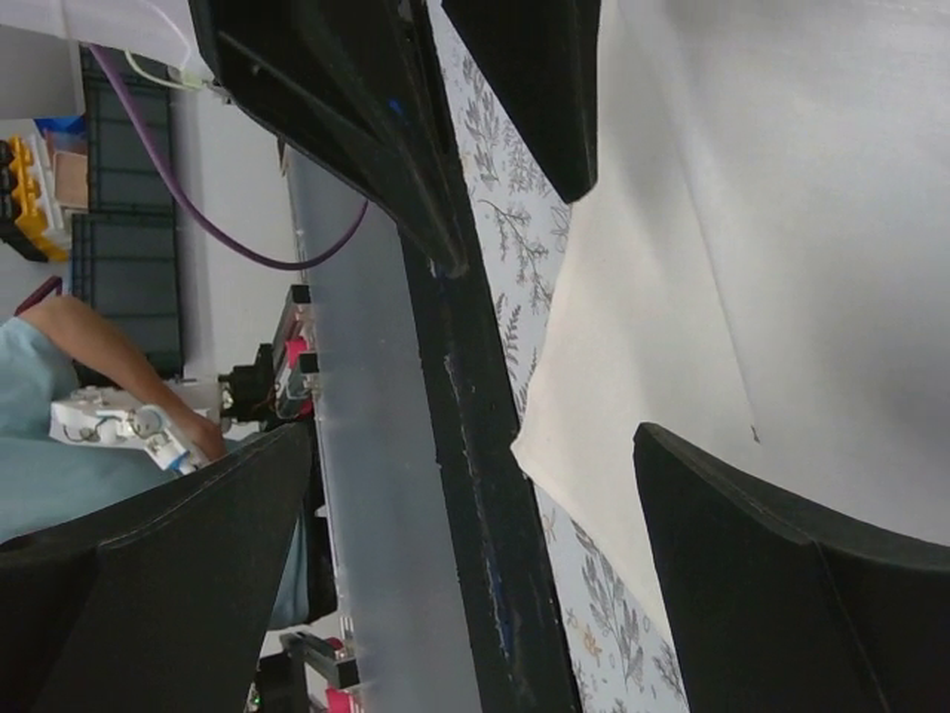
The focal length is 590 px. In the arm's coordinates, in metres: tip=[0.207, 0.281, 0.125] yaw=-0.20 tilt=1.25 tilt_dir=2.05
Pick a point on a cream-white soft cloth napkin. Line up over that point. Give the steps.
Cream-white soft cloth napkin: at (753, 290)
Where the gripper would land: (752, 411)
Error right in the image ~ 0.001 m
Error up in the image ~ 0.042 m
Image right, in the arm's axes = (cos(yaw), sin(yaw)) = (cos(-0.20), sin(-0.20)) = (0.980, -0.199)
Image up, in the arm's axes = (-sin(yaw), cos(yaw)) = (0.199, 0.980)
Move = error right * image right + error up * image up = 0.001 * (0.980, -0.199) + 0.042 * (0.199, 0.980) = (0.009, 0.041) m
Target = tip + move = (0.207, 0.281) + (0.009, 0.041) = (0.216, 0.322) m
Length of the move = sqrt(0.009**2 + 0.041**2) = 0.042 m
Lined up already (within 0.02 m)? 0.042 >= 0.02, so no
